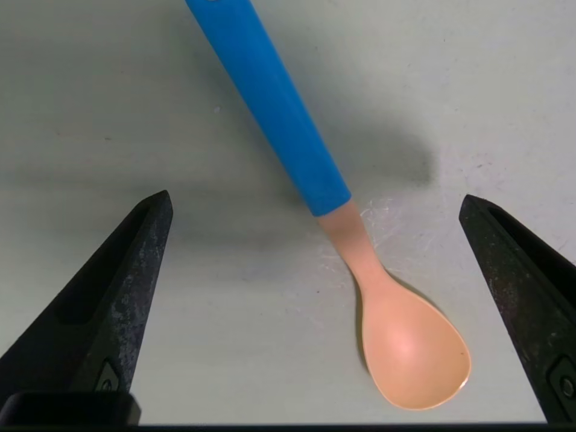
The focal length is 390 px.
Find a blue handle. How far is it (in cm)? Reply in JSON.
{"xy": [233, 28], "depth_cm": 9.6}
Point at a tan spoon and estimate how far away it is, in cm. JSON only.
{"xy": [415, 349], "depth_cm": 15.9}
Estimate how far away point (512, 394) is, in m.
0.18
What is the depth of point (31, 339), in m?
0.07
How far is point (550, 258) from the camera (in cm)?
9.0
